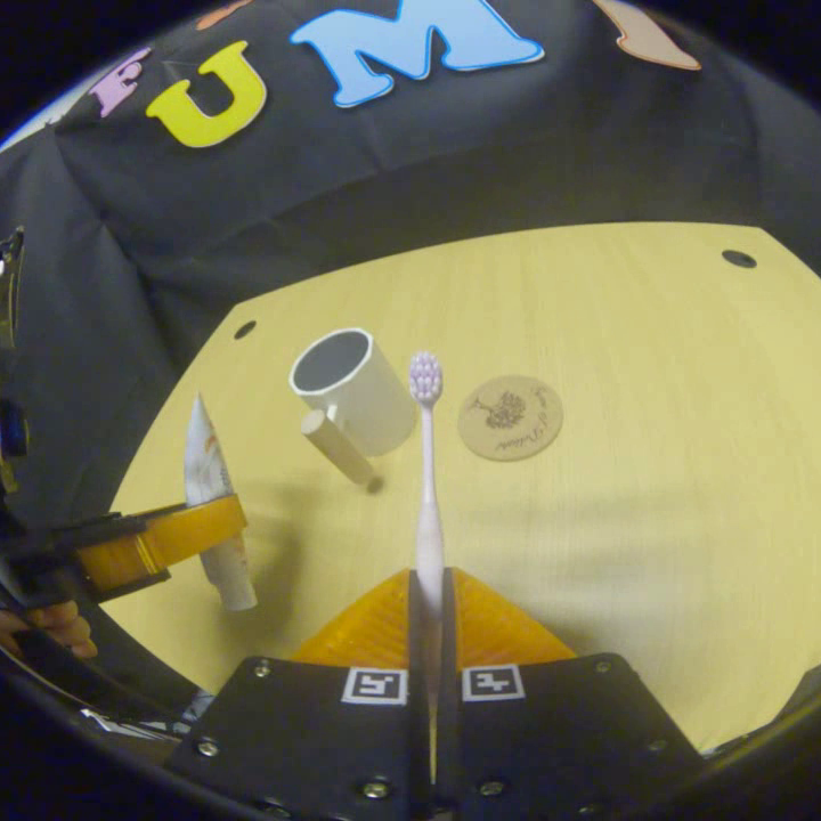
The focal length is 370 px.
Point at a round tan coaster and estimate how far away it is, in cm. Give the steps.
Position in the image: (512, 414)
Edges: (460, 418), (562, 418)
Size in the image = 562 - 460 = 102 px
Physical size ~ 9.0 cm
Depth = focal length * physical size / size in the image = 370 * 9.0 / 102 = 32.6 cm
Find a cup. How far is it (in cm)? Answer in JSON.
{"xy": [344, 380], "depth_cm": 26.3}
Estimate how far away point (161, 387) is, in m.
0.88
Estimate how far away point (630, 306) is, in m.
0.35
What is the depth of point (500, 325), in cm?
40.7
